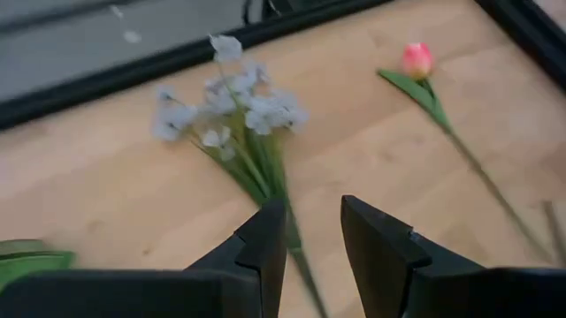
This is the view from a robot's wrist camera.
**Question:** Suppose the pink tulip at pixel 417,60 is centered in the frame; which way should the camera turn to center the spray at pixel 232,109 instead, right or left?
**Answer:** left

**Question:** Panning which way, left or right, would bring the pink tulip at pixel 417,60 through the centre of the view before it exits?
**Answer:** right

